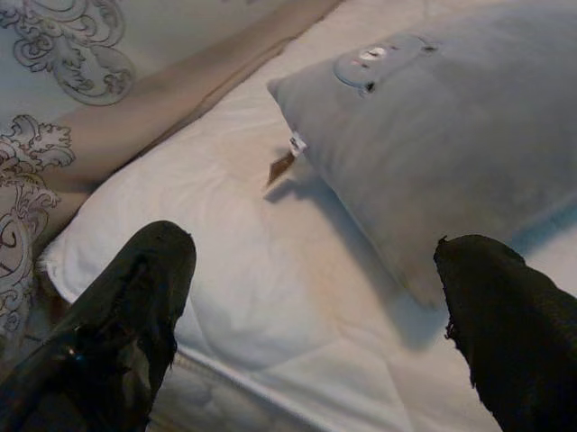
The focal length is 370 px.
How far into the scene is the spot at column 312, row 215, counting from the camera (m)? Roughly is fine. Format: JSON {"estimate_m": 0.38}
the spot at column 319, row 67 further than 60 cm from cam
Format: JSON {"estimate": false}
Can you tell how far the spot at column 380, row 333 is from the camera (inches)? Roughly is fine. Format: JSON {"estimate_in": 12}
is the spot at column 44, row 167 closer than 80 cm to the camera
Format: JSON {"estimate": true}
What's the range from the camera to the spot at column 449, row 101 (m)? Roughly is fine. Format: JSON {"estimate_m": 0.28}
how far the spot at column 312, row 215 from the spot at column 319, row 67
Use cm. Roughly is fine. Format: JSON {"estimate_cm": 15}
